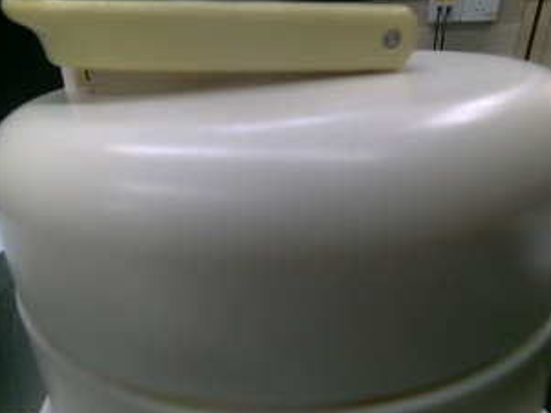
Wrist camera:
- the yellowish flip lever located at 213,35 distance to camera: 0.057 m
